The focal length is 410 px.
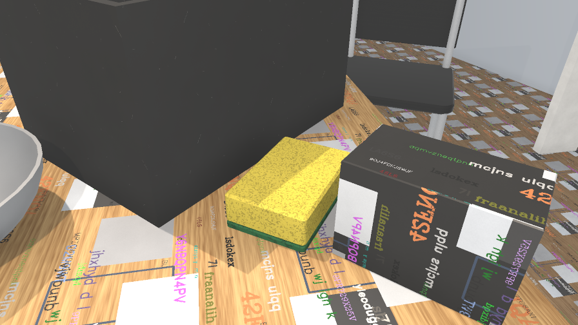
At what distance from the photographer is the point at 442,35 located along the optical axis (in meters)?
1.57

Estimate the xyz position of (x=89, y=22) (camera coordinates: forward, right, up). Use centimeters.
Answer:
(26.5, -12.7, 9.0)

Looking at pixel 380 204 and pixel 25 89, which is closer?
pixel 380 204

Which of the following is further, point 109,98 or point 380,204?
point 109,98

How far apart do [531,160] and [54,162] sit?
2.04 metres

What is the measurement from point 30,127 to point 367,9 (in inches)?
56.51

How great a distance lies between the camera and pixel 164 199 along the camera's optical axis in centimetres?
32.7

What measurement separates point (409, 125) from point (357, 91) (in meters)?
1.72

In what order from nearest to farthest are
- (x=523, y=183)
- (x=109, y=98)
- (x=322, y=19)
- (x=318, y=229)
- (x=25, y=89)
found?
(x=523, y=183)
(x=109, y=98)
(x=318, y=229)
(x=25, y=89)
(x=322, y=19)

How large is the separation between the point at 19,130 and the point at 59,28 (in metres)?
0.11

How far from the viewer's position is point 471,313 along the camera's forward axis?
0.26 meters

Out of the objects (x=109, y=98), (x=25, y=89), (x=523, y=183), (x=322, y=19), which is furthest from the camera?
(x=322, y=19)

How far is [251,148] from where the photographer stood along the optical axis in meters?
0.40

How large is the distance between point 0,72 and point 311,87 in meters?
0.49

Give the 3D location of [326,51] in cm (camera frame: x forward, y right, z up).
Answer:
(45.8, 4.1, 12.3)

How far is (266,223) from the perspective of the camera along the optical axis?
31.2 cm

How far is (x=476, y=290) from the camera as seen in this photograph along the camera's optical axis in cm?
25.2

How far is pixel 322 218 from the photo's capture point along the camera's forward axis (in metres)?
0.33

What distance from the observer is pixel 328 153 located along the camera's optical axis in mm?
371

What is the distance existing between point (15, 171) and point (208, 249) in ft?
0.61

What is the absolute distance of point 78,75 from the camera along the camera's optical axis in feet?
0.99

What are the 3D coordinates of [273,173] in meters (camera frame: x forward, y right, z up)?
(0.342, -0.013, -0.009)
